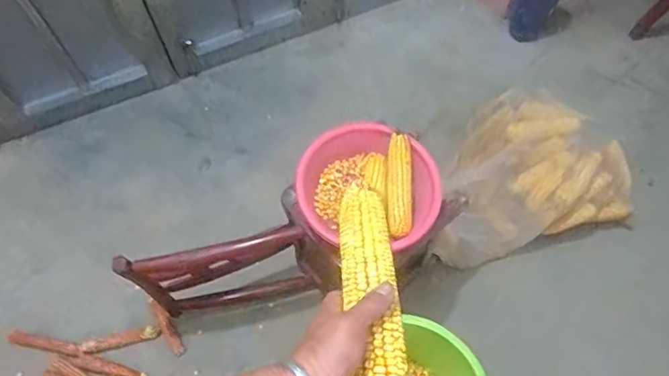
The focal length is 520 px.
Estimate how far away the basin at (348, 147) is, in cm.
104.7
